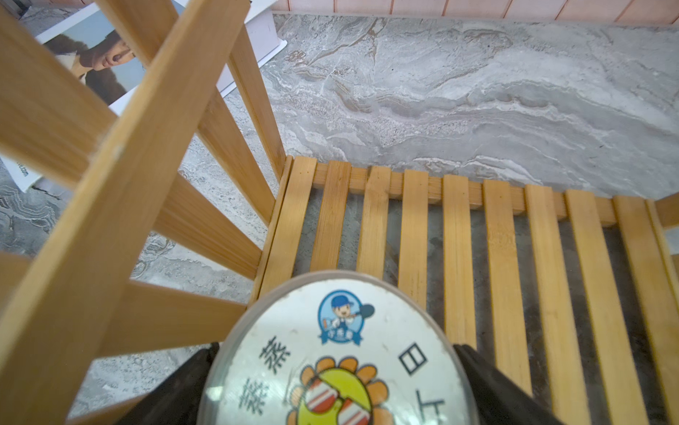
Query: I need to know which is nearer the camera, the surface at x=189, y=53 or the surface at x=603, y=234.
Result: The surface at x=189, y=53.
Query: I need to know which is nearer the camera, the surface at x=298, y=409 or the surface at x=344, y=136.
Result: The surface at x=298, y=409.
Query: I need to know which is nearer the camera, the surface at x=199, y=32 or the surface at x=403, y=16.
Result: The surface at x=199, y=32.
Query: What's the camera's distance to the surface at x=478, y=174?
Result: 21.8 cm.
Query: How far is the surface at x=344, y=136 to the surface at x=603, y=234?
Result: 21.8 cm.
